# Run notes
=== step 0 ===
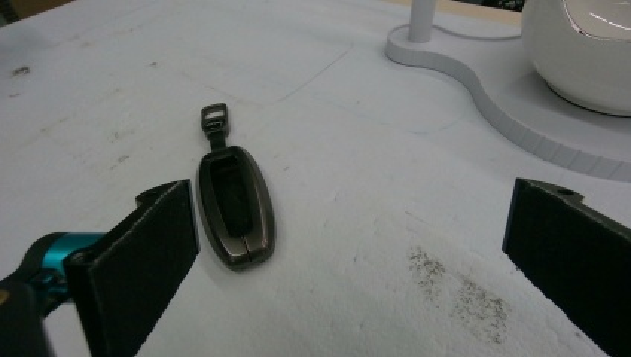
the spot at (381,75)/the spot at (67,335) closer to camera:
The spot at (67,335)
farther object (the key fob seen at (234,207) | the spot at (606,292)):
The key fob seen at (234,207)
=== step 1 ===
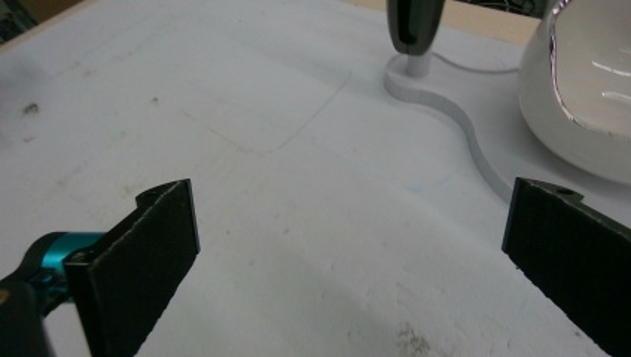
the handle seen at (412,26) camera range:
22.7 centimeters
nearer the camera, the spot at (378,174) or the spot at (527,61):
The spot at (527,61)
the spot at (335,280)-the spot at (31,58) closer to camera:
The spot at (335,280)
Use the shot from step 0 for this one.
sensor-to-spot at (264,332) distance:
15.0 centimeters
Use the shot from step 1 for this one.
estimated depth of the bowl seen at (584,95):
22.4 centimeters
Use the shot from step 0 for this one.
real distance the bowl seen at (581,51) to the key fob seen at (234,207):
21.5 centimeters
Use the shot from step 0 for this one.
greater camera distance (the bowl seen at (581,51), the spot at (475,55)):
The spot at (475,55)
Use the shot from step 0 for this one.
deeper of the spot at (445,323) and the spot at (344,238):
The spot at (344,238)
